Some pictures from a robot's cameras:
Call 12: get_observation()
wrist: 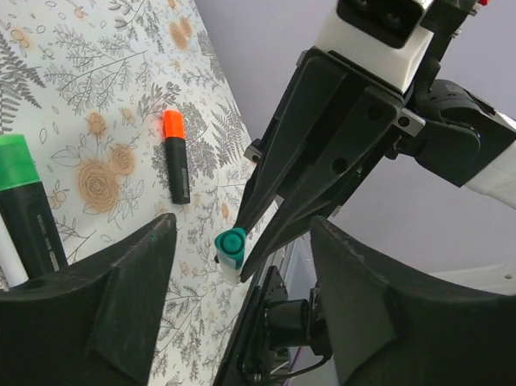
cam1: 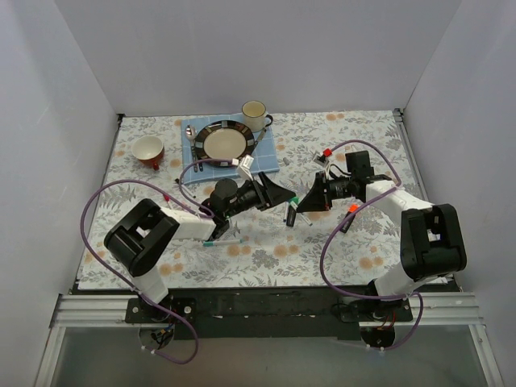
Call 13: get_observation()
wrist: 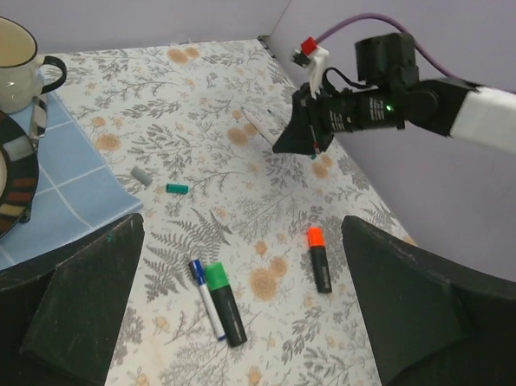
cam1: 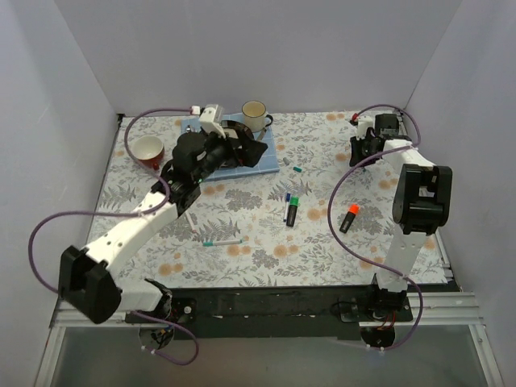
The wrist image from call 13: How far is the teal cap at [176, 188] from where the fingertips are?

About 35.7 centimetres

